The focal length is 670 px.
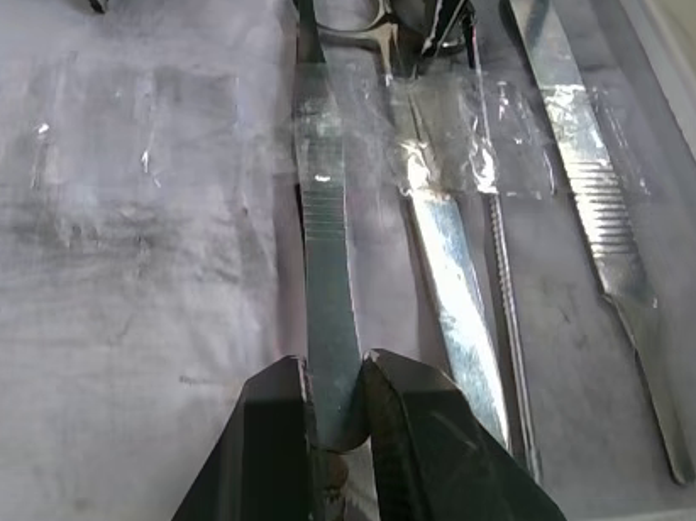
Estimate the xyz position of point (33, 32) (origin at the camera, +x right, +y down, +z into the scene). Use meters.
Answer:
(-0.067, -0.049, 0.140)

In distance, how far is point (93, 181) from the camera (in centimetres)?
11.8

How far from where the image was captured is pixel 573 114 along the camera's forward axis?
0.496 ft

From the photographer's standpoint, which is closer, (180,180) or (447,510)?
(447,510)

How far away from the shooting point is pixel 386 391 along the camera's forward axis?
84 millimetres

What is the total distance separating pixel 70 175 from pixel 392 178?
0.060 metres

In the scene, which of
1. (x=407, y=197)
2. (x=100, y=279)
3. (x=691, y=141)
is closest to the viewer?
(x=100, y=279)

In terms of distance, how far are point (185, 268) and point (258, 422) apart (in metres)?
0.045

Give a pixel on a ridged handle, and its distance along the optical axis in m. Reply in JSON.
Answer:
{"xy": [588, 173], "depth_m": 0.143}

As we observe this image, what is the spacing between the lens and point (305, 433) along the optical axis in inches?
2.84

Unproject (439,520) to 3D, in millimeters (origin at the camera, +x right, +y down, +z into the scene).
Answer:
(8, 24, 61)

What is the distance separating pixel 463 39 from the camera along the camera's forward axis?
15.8 centimetres

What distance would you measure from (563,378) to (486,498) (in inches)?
2.27

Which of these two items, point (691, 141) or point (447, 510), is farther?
point (691, 141)

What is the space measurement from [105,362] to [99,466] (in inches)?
0.65

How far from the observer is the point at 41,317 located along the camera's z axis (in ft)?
0.341

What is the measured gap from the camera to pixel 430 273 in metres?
0.122

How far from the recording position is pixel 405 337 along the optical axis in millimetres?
115
